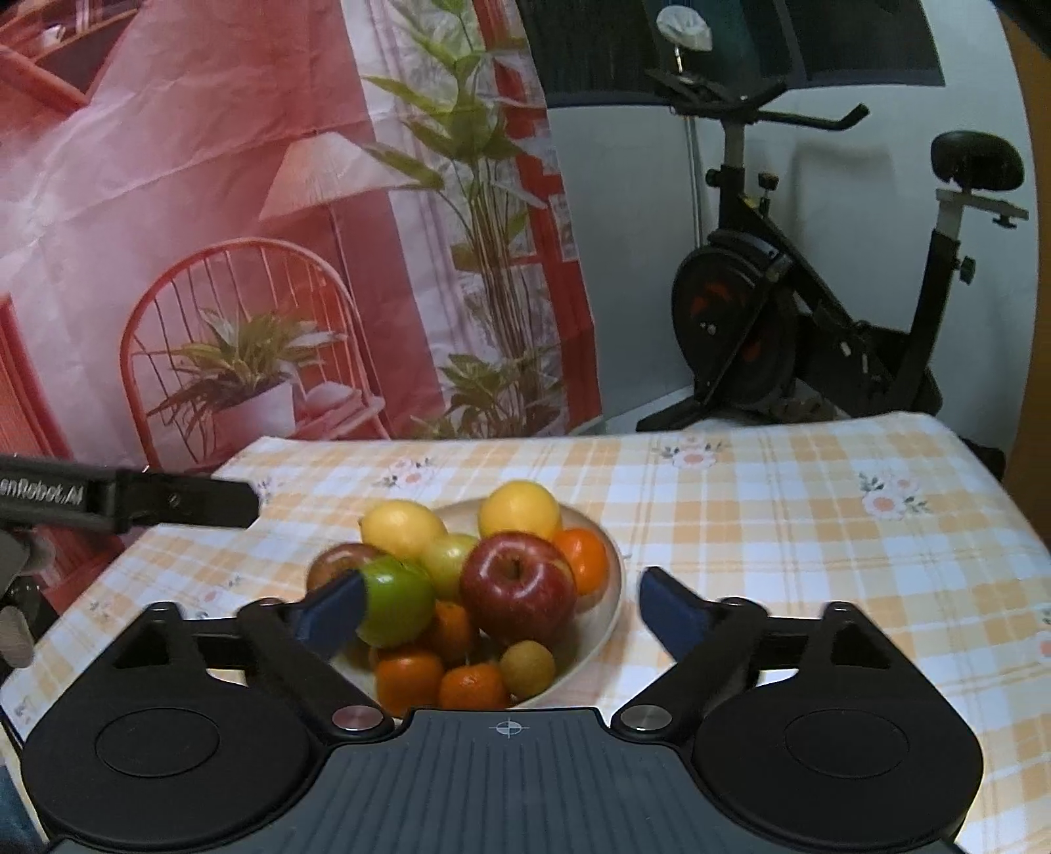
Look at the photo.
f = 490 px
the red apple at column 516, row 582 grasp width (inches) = 2.4
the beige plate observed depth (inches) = 10.4
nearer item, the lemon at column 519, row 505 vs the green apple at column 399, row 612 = green apple
